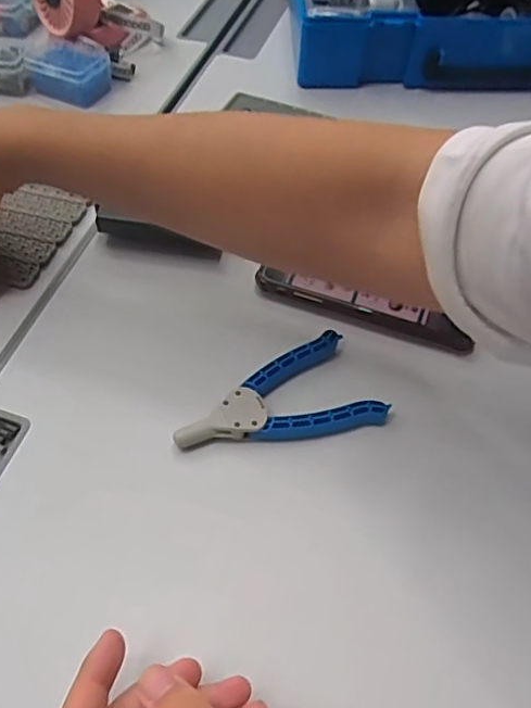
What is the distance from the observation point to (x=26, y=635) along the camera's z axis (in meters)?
0.317

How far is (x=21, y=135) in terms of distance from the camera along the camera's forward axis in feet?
1.232

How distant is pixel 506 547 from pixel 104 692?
23.5 cm

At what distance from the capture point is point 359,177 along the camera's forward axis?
1.084 ft

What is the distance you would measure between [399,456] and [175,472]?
0.138m

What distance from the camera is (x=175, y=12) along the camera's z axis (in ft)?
2.635

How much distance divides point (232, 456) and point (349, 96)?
1.372 feet

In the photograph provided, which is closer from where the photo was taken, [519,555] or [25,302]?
[519,555]

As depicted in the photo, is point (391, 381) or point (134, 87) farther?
point (134, 87)

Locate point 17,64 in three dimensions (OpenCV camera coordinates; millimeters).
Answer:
(-238, -278, 590)

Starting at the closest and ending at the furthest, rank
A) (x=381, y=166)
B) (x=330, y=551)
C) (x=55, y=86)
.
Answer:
(x=381, y=166) < (x=330, y=551) < (x=55, y=86)

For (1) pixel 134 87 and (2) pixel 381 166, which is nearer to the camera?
(2) pixel 381 166

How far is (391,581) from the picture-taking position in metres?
0.353

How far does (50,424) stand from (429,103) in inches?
19.37

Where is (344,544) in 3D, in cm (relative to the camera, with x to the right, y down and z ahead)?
(4.5, 11.0, 36.1)

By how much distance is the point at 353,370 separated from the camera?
1.402 ft

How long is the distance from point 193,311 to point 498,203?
0.762ft

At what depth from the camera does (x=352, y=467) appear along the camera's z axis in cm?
38.7

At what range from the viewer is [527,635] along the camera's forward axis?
13.43 inches

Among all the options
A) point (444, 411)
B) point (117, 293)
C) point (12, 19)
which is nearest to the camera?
point (444, 411)

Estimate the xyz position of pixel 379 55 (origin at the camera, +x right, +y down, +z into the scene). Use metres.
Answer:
(0.105, -0.279, 0.608)

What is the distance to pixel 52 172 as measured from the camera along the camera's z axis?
1.272ft

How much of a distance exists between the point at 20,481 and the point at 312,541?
17.8 cm
